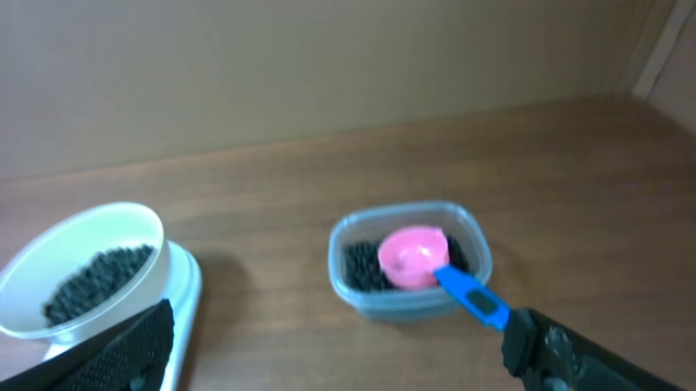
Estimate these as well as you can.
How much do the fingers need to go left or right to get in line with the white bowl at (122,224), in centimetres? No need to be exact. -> 28cm left
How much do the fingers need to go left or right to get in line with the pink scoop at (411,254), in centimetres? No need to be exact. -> 7cm right
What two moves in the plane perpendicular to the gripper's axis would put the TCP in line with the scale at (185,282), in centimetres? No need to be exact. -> 19cm left and 19cm down
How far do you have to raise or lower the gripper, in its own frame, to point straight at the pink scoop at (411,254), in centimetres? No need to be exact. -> 16cm down
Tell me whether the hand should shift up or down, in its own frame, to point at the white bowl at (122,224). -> down
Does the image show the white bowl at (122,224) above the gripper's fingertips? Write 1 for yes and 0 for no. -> 1
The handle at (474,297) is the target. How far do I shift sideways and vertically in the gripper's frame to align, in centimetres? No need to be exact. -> 11cm right and 13cm down
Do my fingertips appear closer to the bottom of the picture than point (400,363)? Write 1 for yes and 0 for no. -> 0
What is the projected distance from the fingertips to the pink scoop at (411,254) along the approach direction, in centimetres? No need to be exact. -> 26cm
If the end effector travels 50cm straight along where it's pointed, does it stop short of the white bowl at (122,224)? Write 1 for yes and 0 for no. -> 0
